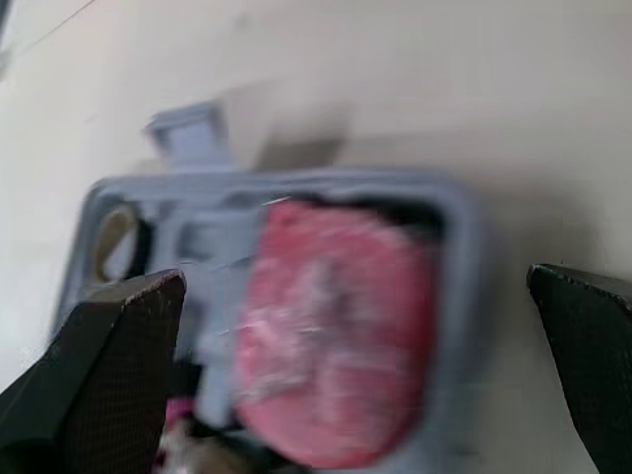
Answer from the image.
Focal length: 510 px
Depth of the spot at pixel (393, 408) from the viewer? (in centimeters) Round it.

9 centimeters.

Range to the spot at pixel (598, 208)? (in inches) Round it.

The spot at pixel (598, 208) sits about 4 inches away.

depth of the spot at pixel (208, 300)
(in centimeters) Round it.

Its depth is about 16 centimeters.

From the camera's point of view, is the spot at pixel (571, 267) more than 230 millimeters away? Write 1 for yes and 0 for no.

0

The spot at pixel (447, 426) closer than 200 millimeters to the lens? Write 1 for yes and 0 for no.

1

